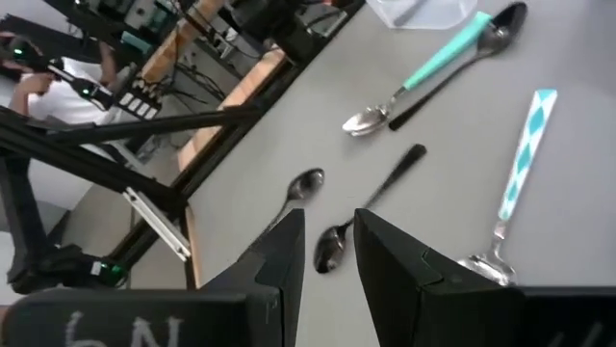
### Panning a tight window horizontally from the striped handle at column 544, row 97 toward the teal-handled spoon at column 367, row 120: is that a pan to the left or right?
left

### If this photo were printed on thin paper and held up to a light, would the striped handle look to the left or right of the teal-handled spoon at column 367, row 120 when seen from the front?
right

